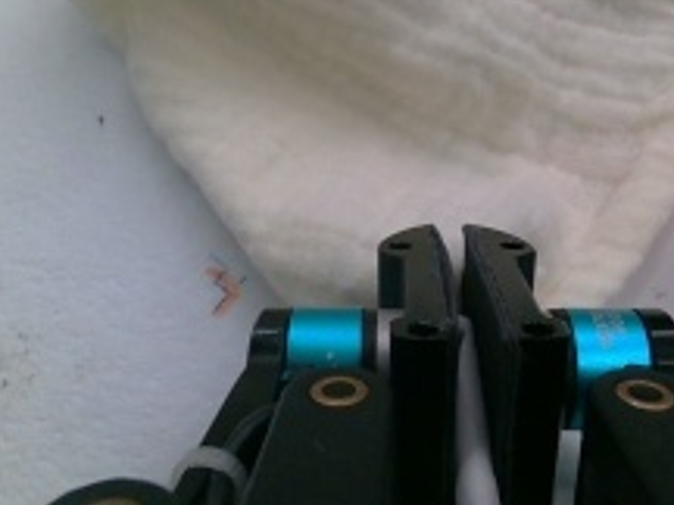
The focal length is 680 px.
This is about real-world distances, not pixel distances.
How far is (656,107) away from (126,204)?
123mm

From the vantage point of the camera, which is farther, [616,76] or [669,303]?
[616,76]

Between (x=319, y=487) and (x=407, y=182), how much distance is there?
0.09m

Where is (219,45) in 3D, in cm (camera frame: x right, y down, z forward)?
(-2.4, -4.4, 14.4)

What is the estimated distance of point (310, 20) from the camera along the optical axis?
0.14m

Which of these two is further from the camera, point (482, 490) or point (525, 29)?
point (525, 29)

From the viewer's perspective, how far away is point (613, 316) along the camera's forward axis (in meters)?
0.08

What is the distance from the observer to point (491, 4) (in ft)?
0.50

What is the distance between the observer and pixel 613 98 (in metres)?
0.16

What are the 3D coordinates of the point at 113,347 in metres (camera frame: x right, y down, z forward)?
(-0.042, 0.018, 0.132)

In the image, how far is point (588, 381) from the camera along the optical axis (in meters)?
0.08

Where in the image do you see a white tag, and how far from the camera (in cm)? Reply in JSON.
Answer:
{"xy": [485, 500], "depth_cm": 7.7}

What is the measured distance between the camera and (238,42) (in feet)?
0.47

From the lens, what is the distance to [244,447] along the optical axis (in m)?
0.07

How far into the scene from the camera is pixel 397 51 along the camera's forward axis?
14.2 centimetres

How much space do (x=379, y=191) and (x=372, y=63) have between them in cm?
3.1

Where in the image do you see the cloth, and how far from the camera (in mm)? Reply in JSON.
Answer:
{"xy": [422, 51], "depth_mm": 142}

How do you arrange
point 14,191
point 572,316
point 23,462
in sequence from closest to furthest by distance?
point 572,316
point 23,462
point 14,191
